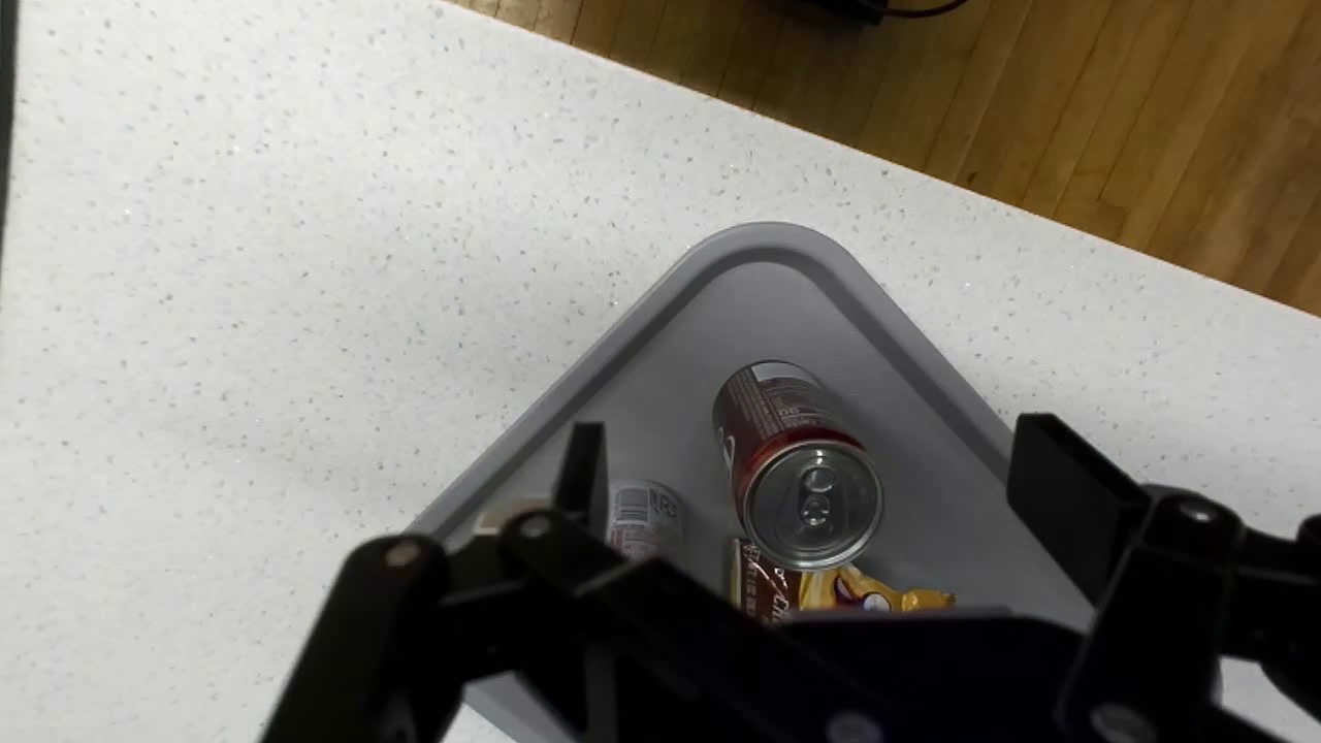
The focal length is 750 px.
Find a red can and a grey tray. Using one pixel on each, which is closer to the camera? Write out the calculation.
Red can: at (805, 483), depth ≈ 27.9 cm
Grey tray: at (768, 295), depth ≈ 36.5 cm
Depths: 27.9 < 36.5
Answer: red can
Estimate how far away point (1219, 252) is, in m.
1.26
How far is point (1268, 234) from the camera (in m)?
1.25
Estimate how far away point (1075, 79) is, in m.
1.18
